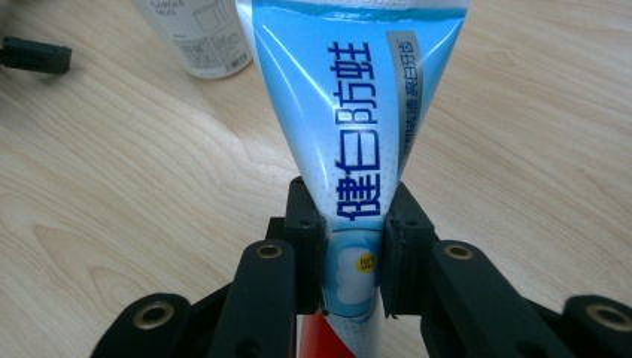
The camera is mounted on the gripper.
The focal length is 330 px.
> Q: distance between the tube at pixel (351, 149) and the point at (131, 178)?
Best guess: 21 cm.
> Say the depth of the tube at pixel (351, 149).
Roughly 8 cm from the viewpoint.
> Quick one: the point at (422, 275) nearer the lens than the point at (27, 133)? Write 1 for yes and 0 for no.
1
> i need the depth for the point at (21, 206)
About 23 cm.
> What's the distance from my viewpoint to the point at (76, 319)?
Its depth is about 20 cm.
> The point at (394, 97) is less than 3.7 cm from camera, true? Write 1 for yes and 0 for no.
0
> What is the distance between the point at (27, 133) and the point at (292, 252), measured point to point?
Estimated: 29 cm.
